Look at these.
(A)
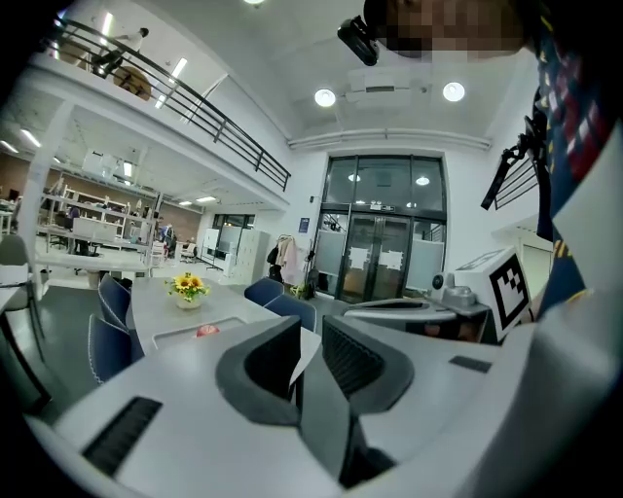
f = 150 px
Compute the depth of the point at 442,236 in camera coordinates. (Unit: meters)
The z-distance from the camera to the point at 442,236 is 3.01m.
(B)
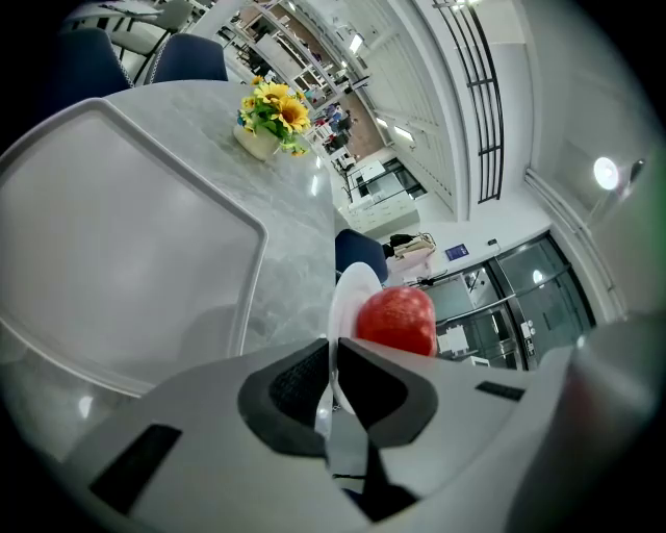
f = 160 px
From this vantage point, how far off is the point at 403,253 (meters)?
In this image, the depth of the point at 403,253 is roughly 2.98m.
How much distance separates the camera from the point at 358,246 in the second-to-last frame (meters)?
Along the camera's viewing axis, the point at 358,246 in the second-to-last frame is 3.80m out.
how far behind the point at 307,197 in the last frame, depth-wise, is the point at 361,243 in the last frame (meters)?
The distance from the camera to the point at 361,243 in the last frame exceeds that to the point at 307,197 in the last frame by 0.36m.
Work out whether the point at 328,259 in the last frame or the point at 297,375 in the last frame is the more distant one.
Of the point at 328,259 in the last frame and the point at 297,375 in the last frame, the one farther from the camera is the point at 328,259 in the last frame.
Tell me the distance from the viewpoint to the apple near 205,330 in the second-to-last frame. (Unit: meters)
The apple near 205,330 in the second-to-last frame is at a depth of 0.38m.
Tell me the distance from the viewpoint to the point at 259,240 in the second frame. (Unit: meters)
The point at 259,240 in the second frame appears at a camera distance of 0.24m.
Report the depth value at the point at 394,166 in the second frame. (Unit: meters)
The depth of the point at 394,166 in the second frame is 4.95m.
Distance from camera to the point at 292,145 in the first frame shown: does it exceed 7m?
No
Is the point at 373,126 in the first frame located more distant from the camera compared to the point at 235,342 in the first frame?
Yes
